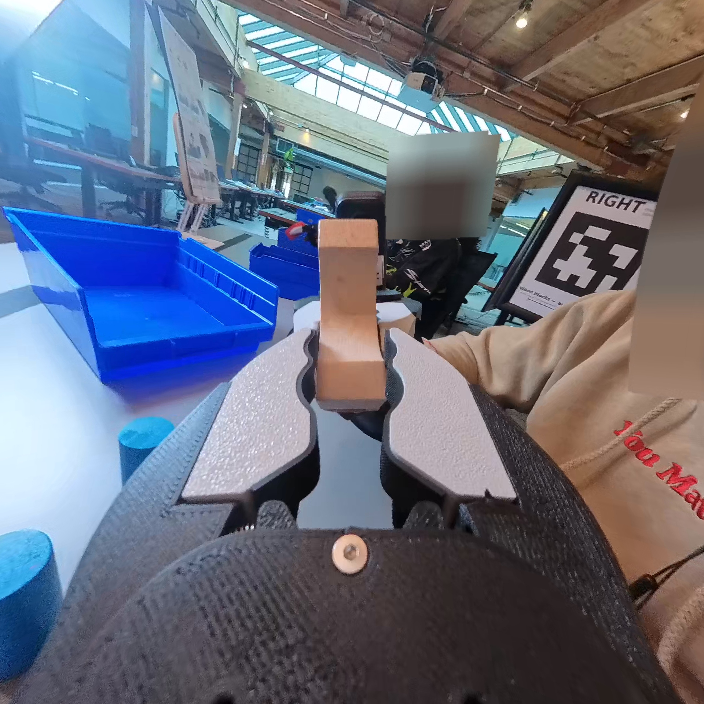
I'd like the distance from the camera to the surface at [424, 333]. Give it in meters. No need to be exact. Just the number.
1.14
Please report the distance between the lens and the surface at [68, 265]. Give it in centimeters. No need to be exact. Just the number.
44
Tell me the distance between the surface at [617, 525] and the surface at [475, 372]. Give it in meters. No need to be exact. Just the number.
0.23
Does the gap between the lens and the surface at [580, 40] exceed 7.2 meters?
no
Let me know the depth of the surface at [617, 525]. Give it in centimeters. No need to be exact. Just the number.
22
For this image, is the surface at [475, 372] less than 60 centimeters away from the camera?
yes
